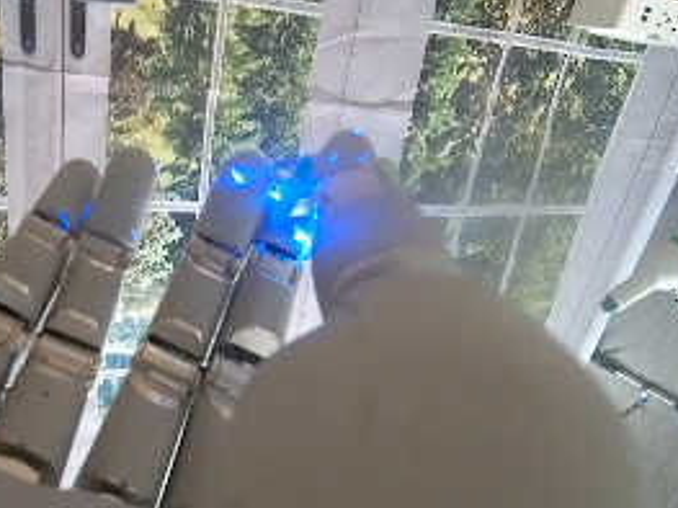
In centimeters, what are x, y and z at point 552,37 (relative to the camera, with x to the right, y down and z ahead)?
(25.5, -24.7, 89.0)

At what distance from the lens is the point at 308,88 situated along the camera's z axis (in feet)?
2.309

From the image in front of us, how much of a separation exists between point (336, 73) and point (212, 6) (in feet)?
0.550

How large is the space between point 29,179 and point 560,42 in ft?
2.298

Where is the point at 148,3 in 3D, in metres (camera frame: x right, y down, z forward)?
(-0.187, -0.223, 0.571)

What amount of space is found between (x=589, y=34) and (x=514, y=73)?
0.123 m

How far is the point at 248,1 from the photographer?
24.87 inches

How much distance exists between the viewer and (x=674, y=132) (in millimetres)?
1107

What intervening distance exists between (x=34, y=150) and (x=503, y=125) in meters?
0.619

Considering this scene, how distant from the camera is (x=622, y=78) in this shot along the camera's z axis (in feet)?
3.267

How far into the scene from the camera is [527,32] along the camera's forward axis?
2.825ft

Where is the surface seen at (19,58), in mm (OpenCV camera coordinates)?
(-297, -172, 514)

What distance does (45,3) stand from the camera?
1.691 ft

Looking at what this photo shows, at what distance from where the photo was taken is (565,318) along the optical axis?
114.6cm

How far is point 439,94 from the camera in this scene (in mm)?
815

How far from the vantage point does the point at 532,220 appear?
0.998 m
